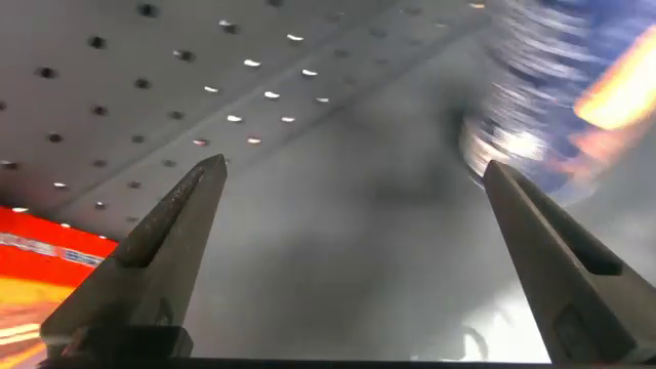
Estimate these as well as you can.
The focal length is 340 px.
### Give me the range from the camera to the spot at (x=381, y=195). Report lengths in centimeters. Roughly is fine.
20 centimeters.

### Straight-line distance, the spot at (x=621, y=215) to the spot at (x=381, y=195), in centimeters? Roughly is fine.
12 centimeters.

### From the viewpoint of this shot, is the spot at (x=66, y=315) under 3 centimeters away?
No.

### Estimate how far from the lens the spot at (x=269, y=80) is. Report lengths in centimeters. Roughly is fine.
19 centimeters.

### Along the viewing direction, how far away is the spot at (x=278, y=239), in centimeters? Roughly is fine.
21 centimeters.

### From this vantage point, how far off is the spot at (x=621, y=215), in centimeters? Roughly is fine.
16 centimeters.

